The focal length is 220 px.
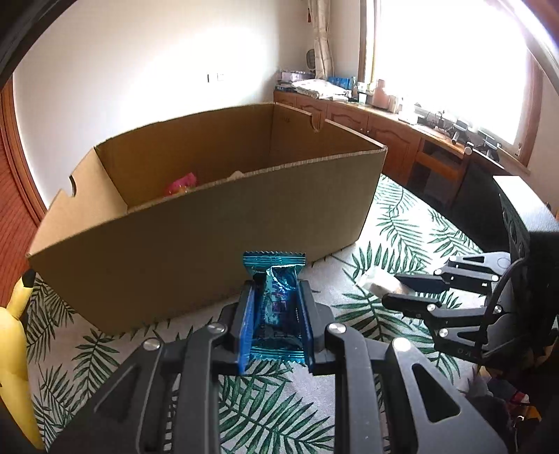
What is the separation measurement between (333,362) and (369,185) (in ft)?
0.538

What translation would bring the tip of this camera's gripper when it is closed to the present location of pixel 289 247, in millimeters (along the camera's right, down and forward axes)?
(10, -22, 54)

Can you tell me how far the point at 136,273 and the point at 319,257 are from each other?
175 millimetres

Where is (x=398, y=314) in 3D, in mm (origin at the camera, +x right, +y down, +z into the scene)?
(120, 82, 180)

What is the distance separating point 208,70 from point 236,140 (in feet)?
5.749

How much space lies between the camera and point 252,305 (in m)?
0.099

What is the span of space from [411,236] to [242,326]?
27.4 centimetres

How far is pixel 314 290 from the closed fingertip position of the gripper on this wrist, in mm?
85

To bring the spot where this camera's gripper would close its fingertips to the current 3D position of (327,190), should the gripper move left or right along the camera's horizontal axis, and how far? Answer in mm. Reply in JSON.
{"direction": "right", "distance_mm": 39}

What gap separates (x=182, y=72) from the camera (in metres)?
1.301

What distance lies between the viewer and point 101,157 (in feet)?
0.737

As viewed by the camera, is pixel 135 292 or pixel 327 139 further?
pixel 327 139

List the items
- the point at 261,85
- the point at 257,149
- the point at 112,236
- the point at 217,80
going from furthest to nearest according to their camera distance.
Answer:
the point at 261,85
the point at 217,80
the point at 257,149
the point at 112,236

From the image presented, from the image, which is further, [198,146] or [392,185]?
[392,185]

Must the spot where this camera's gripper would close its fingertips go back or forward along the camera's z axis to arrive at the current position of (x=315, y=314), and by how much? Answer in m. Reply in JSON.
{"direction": "back", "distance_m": 0.042}

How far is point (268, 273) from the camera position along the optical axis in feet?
0.380

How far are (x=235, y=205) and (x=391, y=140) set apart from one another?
133.7 cm

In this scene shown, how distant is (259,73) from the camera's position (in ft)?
5.456

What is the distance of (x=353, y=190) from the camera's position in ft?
0.586

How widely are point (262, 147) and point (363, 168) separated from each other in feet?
0.769

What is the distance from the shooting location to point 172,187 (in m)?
0.280

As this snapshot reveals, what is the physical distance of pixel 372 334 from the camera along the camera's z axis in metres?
0.167

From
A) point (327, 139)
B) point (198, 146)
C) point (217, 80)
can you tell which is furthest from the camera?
point (217, 80)

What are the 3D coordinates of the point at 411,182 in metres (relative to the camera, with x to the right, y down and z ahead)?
(0.856, -0.319, 1.159)

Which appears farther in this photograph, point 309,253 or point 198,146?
point 198,146

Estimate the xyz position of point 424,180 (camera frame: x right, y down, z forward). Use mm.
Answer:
(1036, -365, 1231)

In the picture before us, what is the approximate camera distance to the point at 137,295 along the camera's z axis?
0.435ft
